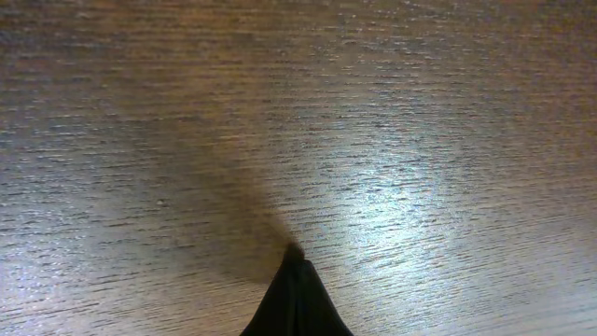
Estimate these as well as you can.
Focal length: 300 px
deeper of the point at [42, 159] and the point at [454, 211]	point at [454, 211]
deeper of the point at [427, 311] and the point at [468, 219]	point at [427, 311]
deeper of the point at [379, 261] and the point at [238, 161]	point at [379, 261]
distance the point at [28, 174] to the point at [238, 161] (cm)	4.4
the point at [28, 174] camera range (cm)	6.4
